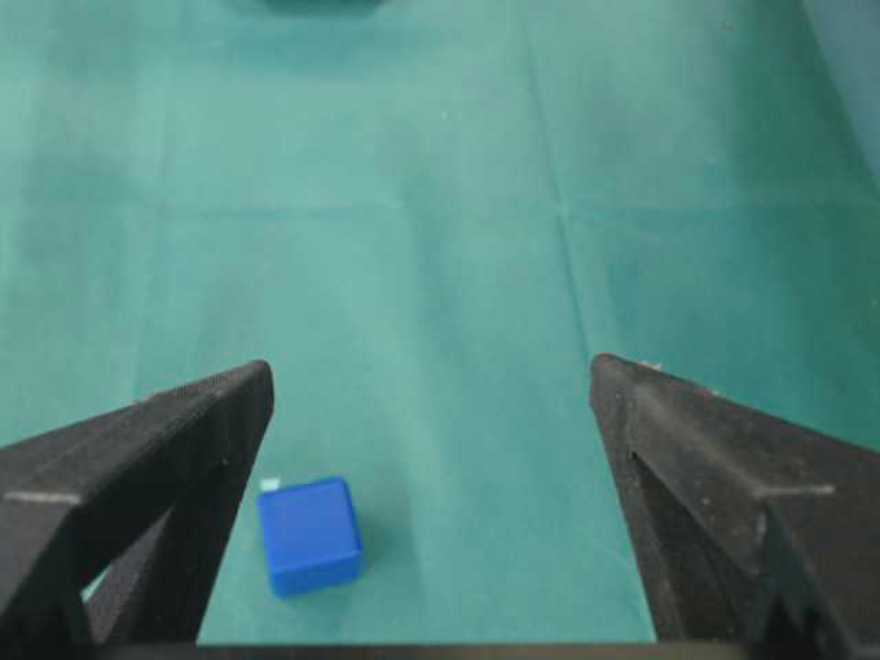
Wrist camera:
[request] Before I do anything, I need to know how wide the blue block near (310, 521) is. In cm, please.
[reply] About 3.9cm.
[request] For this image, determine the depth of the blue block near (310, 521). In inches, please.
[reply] That's 14.7in.
